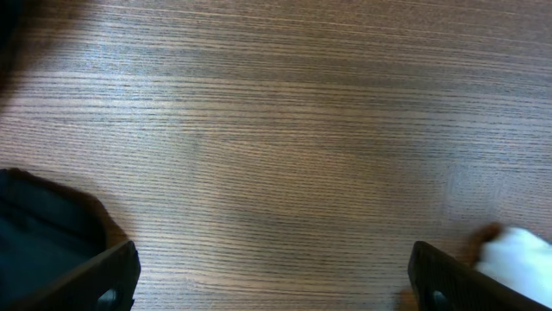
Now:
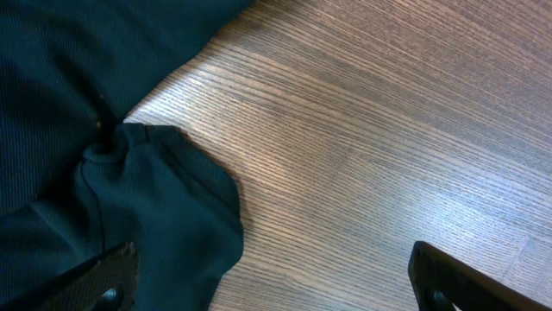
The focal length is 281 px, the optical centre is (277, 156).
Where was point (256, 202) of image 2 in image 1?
[123, 216]
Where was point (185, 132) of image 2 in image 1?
[24, 170]
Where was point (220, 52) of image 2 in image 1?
[23, 82]
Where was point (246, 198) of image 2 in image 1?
[111, 215]
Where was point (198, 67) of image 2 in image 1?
[8, 104]
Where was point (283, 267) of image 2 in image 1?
[179, 273]
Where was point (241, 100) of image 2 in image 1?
[64, 122]
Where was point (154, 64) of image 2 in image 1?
out of view
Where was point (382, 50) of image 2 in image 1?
[189, 20]
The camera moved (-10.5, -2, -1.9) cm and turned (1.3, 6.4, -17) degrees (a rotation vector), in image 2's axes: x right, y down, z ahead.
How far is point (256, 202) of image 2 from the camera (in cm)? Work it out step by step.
Match in image 1: (123, 216)
Lens distortion: small
Without the rotation = (123, 216) rotated by (-1.3, -6.4, 17) degrees = (66, 171)
Shift in x = 66 − 256 = -190 px
Pixels from centre = 66 − 277 = -211 px
Depth = (focal length × move right − pixels from centre × move ahead) / shift = (281 × (-10.5) − (-211) × (-1.9)) / (-190) = (-2950.5 − 400.9) / (-190) = -3351.4 / (-190) = 17.6 cm
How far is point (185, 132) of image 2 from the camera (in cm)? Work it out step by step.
Match in image 1: (24, 170)
Lens distortion: small
Without the rotation = (24, 170) rotated by (-1.3, -6.4, 17) degrees = (-31, 90)
Shift in x = -31 − 185 = -216 px
Pixels from centre = -31 − 277 = -308 px
Depth = (focal length × move right − pixels from centre × move ahead) / shift = (281 × (-10.5) − (-308) × (-1.9)) / (-216) = (-2950.5 − 585.2) / (-216) = -3535.7 / (-216) = 16.4 cm
